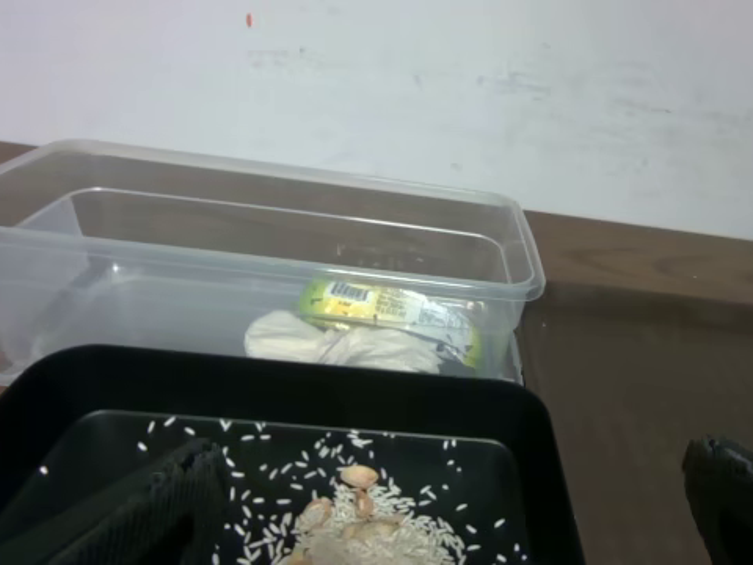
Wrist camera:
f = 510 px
Along where the gripper points, the separation between its tips and the crumpled white tissue @ 342,344 is 7.1 inches.
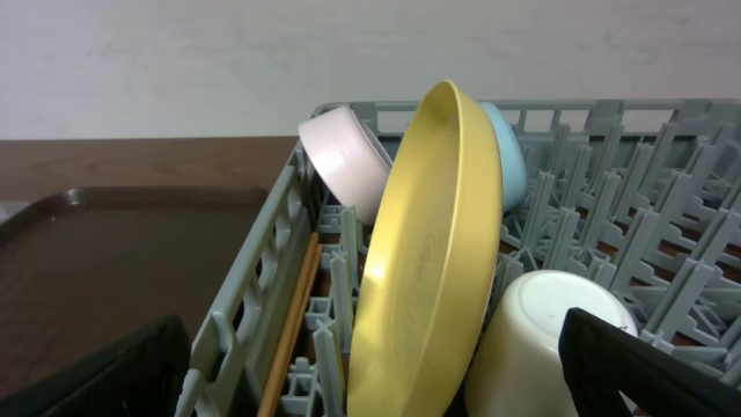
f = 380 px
Along where the gripper points, the separation between its tips and the plate @ 428,255 is 4.8 inches.
